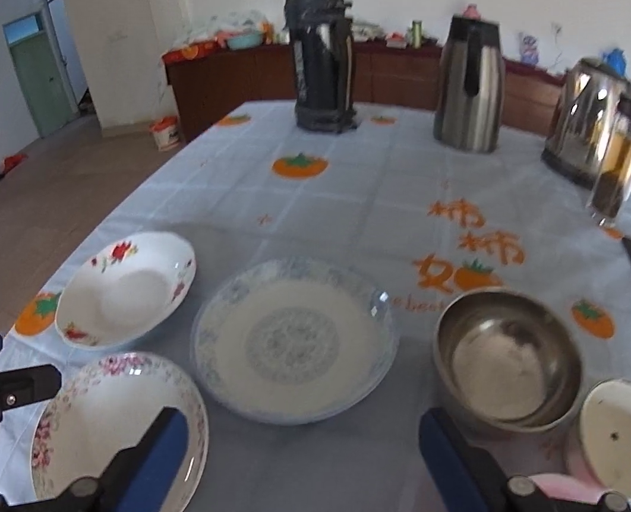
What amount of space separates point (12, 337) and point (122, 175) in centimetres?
276.0

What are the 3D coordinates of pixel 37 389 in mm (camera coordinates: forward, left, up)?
(132, 138, -59)

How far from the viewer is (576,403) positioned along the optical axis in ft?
0.630

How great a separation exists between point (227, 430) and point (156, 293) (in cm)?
19.1

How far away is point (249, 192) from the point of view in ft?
1.746

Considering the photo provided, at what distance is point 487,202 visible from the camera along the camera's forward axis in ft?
1.597

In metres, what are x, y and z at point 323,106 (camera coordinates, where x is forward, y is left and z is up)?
(0.664, -0.017, 0.293)

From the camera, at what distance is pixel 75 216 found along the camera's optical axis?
2.303 m

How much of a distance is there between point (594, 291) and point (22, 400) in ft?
1.745

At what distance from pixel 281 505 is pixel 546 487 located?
184 millimetres

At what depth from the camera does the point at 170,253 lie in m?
0.405

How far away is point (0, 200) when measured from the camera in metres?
3.025

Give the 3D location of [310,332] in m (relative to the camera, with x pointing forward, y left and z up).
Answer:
(0.324, 0.004, -0.069)

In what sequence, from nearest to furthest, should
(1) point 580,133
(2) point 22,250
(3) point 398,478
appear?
1. (3) point 398,478
2. (1) point 580,133
3. (2) point 22,250

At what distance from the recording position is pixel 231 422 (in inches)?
10.37

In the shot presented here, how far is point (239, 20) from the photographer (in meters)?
2.358

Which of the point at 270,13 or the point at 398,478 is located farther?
the point at 270,13

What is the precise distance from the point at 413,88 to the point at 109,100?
324.9 centimetres

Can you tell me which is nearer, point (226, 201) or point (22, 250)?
point (226, 201)

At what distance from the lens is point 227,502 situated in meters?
0.212

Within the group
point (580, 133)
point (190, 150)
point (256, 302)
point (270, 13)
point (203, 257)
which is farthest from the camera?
point (270, 13)

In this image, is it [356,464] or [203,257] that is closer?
[356,464]

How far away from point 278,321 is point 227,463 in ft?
0.461
